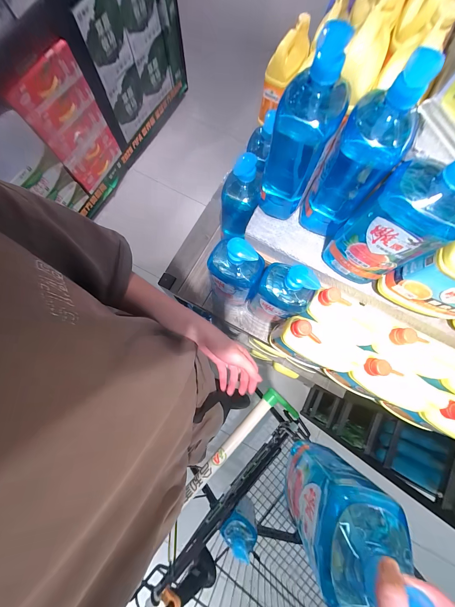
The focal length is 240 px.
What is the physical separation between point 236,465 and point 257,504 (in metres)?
0.332

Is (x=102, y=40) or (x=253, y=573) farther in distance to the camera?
(x=102, y=40)

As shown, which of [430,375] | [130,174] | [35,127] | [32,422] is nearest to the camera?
[32,422]

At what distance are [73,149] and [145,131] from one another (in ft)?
1.813

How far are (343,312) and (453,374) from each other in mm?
220

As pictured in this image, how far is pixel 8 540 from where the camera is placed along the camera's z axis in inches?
5.55

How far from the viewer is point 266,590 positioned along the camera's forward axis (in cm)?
74.9

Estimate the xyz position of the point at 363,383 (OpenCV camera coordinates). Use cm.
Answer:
(26.4, 15.6, 46.7)

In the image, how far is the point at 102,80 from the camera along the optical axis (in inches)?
46.74

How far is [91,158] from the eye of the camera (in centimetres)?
128.5

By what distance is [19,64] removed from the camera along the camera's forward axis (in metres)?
0.881

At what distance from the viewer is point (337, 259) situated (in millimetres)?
432

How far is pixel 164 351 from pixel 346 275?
0.358 metres

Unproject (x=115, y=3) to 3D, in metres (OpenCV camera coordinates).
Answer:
(-0.491, -1.314, 1.055)

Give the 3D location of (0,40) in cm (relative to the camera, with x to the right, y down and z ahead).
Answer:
(-76.9, -88.8, 81.3)

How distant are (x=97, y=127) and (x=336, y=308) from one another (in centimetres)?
149.7

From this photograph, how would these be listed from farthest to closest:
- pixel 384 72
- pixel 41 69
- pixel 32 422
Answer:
pixel 41 69 → pixel 384 72 → pixel 32 422

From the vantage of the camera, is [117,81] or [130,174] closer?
[117,81]

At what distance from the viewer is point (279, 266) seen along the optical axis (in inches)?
18.67

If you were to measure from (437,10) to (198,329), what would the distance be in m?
0.556

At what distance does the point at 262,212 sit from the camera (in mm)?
493

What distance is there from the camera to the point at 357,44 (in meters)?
0.313

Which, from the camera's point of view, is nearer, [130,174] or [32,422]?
[32,422]
